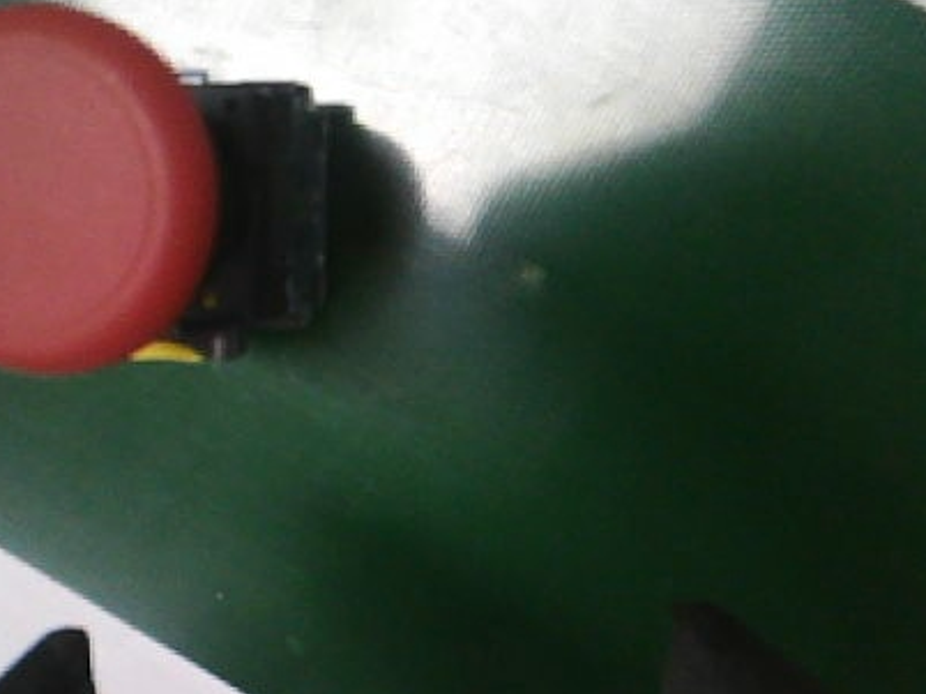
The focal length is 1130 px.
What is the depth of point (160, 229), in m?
0.092
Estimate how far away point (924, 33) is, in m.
0.167
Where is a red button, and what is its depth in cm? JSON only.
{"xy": [42, 167], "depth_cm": 9.3}
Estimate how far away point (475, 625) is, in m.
0.194
